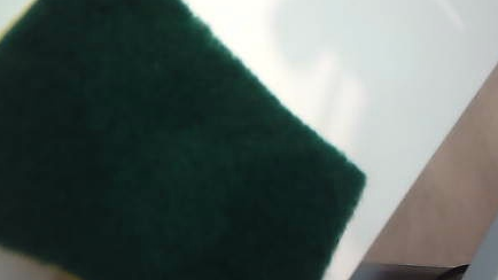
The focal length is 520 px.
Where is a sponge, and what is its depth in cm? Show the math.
Location: (109, 146)
Edges: (81, 279), (221, 45)
Span in pixels = √((221 − 81)² + (279 − 45)²) = 273 px
Actual span ≈ 6.4 cm
Distance = focal length × actual span / span in pixels = 520 × 6.4 / 273 = 12.2 cm
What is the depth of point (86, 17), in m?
0.113
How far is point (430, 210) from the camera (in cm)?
111.5
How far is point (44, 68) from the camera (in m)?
0.107
